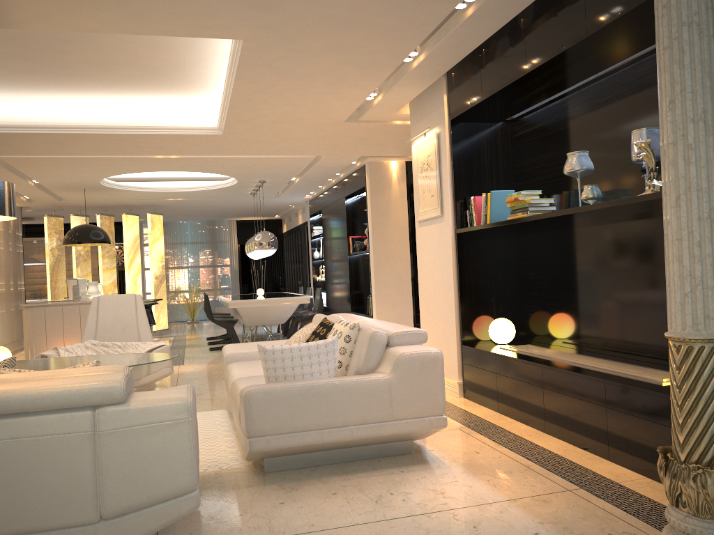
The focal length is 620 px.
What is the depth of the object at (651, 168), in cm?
313.9
